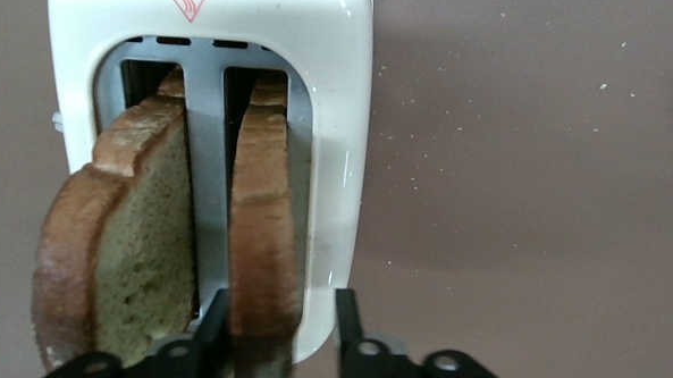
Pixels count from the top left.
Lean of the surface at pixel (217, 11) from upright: 85°
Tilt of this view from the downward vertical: 28°
